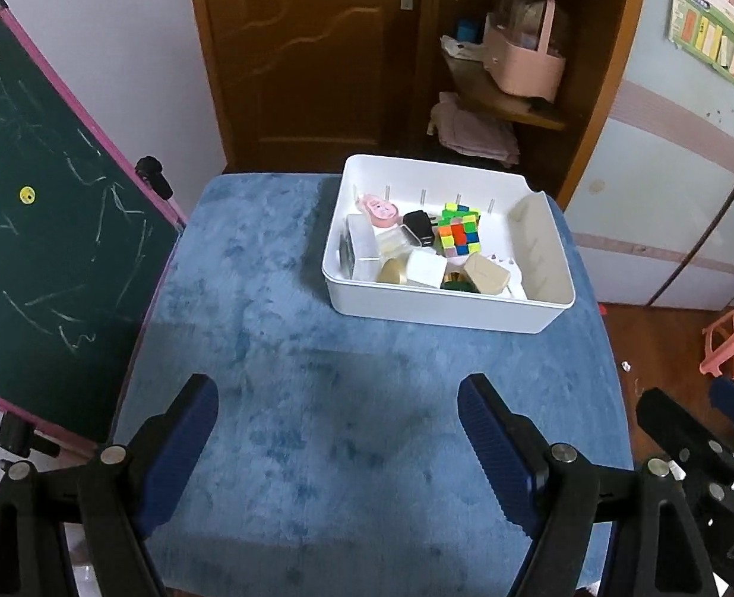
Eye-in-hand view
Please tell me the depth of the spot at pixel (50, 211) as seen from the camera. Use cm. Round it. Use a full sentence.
The spot at pixel (50, 211) appears at a camera distance of 39 cm.
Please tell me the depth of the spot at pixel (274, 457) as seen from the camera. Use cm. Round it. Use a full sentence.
The spot at pixel (274, 457) appears at a camera distance of 36 cm.
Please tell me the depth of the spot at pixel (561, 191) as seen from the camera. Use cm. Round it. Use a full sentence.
The spot at pixel (561, 191) appears at a camera distance of 85 cm.
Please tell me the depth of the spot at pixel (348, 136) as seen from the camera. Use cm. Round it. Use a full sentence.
The spot at pixel (348, 136) appears at a camera distance of 145 cm.
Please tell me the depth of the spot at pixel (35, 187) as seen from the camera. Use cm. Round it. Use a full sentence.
The spot at pixel (35, 187) appears at a camera distance of 36 cm.
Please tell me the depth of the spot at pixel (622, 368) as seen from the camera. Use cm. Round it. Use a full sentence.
The spot at pixel (622, 368) appears at a camera distance of 115 cm.
